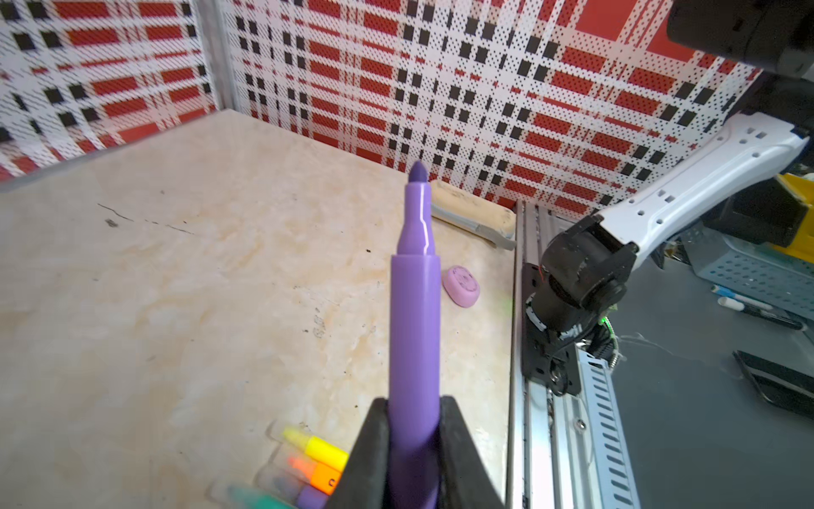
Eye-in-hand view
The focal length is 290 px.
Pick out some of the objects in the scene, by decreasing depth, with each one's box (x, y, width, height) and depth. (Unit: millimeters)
- pink oval object: [442, 266, 38, 42], 393 mm
- yellow highlighter: [268, 420, 80, 53], 250 mm
- orange highlighter: [269, 443, 72, 52], 237 mm

